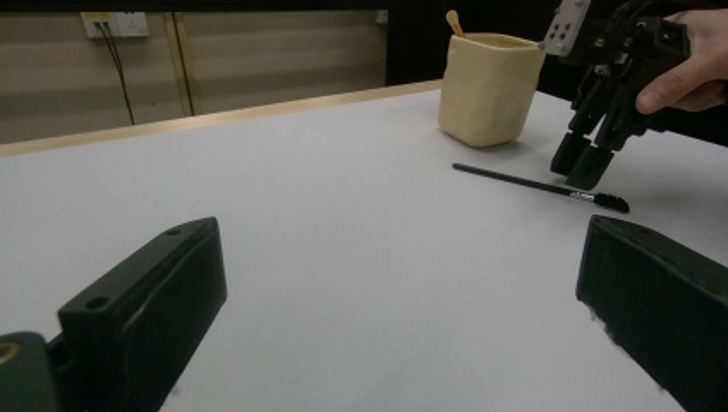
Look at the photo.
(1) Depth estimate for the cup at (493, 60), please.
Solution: 36.9 centimeters
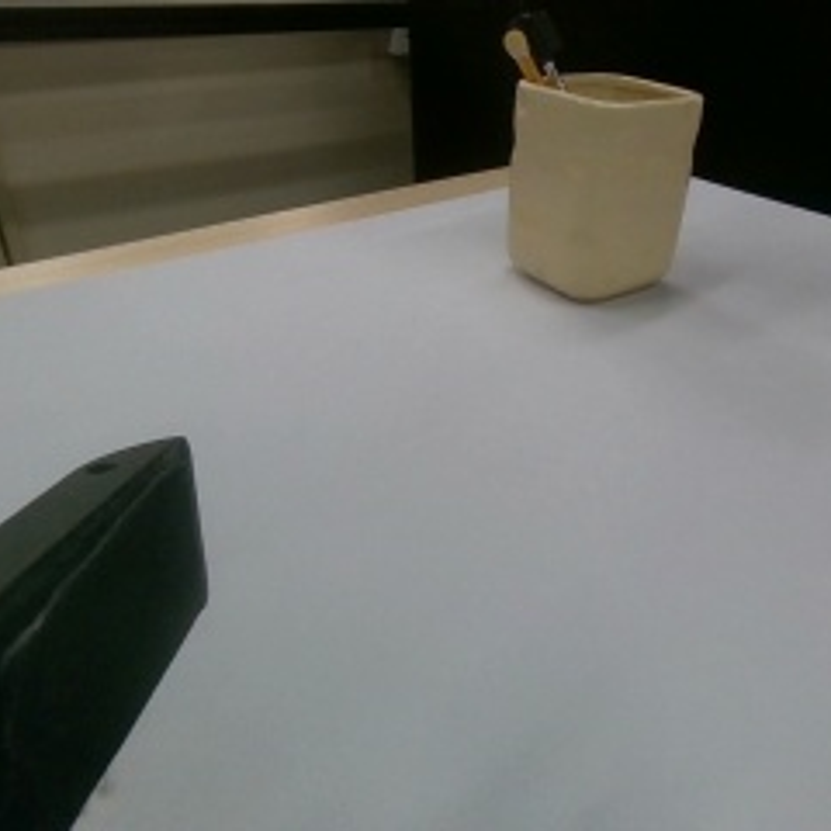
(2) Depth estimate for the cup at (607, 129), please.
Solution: 37.5 centimeters
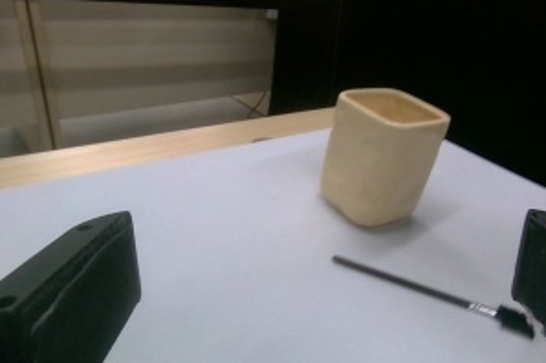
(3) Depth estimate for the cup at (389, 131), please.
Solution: 32.2 centimeters
